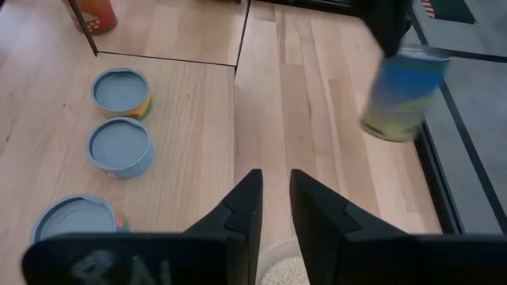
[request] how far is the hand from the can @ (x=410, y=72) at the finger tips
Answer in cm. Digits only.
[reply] 23.5
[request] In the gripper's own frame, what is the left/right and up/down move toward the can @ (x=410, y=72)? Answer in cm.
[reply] right: 15.0, up: 3.0
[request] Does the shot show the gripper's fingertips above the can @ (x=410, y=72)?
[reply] no
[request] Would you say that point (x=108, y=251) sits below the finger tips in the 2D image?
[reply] yes
